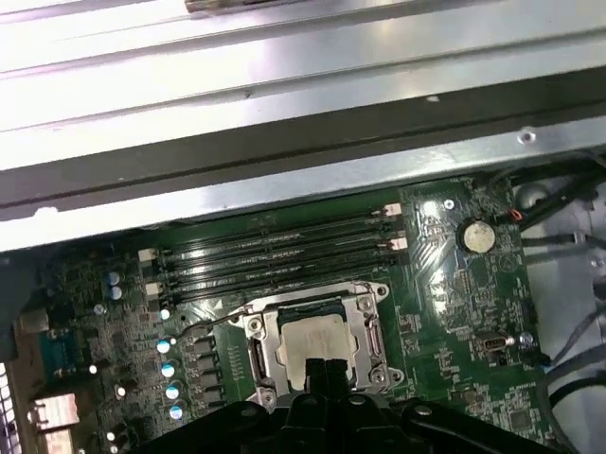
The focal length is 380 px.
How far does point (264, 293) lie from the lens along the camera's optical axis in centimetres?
23.6

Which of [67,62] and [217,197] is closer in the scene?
[217,197]

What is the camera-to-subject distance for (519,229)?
0.826 ft

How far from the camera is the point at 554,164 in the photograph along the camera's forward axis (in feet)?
0.836

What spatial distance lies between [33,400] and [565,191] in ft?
1.145

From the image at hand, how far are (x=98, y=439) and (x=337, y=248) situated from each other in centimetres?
19.0

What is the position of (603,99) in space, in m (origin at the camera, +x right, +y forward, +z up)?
(0.073, 0.090, 0.032)

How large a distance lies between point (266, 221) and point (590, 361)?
0.635ft

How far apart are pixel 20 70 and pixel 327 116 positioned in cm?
27.7

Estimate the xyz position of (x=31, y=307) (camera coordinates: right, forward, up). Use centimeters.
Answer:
(-15.1, 20.8, -4.3)

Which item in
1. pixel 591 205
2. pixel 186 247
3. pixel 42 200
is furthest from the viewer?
pixel 591 205

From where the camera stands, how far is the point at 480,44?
0.876ft

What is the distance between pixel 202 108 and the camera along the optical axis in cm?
26.6

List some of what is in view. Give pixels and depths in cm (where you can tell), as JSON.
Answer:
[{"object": "cpu socket", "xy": [312, 301], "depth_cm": 23.4}, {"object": "thin wire lever", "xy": [204, 324]}]

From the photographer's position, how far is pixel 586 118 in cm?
9.0

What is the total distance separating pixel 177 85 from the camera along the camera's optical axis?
0.263 meters

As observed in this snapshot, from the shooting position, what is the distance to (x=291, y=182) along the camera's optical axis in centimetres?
8.8

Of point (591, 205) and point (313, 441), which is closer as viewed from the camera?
point (313, 441)
